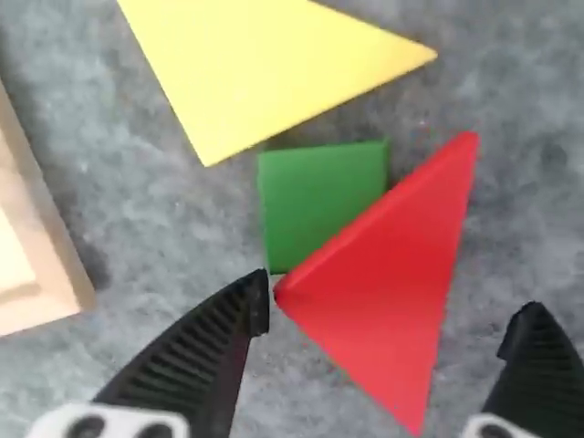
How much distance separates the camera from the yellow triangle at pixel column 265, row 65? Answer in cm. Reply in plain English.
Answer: Measured from the camera, the yellow triangle at pixel column 265, row 65 is 10.8 centimeters away.
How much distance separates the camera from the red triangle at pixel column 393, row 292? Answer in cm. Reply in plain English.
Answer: Measured from the camera, the red triangle at pixel column 393, row 292 is 11.1 centimeters away.
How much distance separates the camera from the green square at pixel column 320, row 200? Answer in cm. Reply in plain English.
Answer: Measured from the camera, the green square at pixel column 320, row 200 is 11.6 centimeters away.
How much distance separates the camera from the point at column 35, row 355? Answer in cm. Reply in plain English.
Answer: Measured from the camera, the point at column 35, row 355 is 14.1 centimeters away.
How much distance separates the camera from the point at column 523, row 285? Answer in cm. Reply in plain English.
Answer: Measured from the camera, the point at column 523, row 285 is 12.6 centimeters away.
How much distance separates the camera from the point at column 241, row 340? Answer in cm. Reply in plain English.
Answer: Measured from the camera, the point at column 241, row 340 is 10.4 centimeters away.
